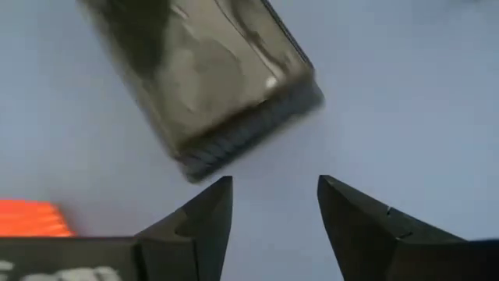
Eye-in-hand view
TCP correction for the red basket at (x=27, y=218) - left by 0.15 m, then down by 0.04 m
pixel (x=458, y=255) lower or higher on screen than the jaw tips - lower
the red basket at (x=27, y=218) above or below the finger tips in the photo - below
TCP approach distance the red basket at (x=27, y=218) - 0.03 m
